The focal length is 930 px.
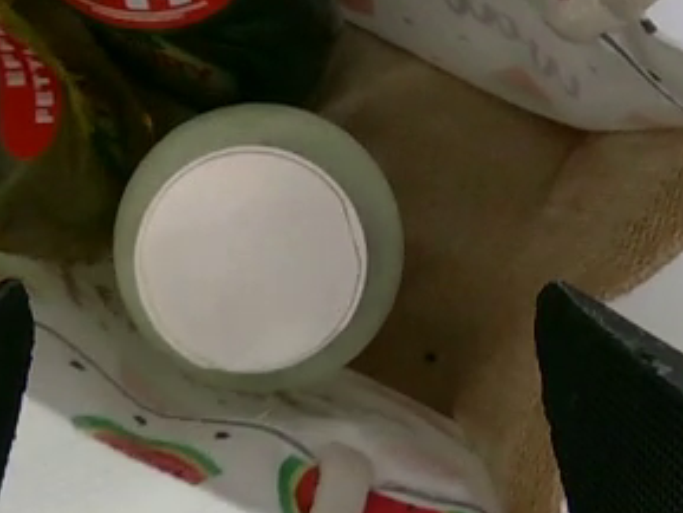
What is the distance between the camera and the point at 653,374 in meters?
0.106

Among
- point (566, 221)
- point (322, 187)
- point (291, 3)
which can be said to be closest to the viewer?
point (322, 187)

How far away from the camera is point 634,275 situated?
0.643ft

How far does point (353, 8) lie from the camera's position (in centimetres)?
31.5

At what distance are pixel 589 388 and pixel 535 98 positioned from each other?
191mm

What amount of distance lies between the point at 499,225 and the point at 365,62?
0.077 m

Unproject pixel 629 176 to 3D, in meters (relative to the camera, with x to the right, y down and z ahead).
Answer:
(0.075, -0.021, 0.245)

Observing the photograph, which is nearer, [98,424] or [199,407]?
[98,424]

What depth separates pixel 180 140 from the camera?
19.4 cm

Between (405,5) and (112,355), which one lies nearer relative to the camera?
(112,355)

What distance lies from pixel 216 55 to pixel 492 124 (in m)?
0.153

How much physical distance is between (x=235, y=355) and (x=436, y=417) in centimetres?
12.7

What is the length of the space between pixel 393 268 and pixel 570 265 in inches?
1.92

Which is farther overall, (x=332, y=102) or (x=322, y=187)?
(x=332, y=102)

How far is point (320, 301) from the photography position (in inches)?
7.40

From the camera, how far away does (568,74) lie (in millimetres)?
256

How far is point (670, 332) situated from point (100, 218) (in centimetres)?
22.2

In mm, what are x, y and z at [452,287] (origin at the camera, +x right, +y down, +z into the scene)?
(40, 10, 341)

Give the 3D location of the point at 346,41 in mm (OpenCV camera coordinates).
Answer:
(2, -79, 333)

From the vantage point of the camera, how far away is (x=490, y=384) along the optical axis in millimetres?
298

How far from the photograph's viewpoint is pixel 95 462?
0.341 meters

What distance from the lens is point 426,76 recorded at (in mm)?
335

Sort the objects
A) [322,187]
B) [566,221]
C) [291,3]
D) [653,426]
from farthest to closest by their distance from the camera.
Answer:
[566,221]
[291,3]
[322,187]
[653,426]
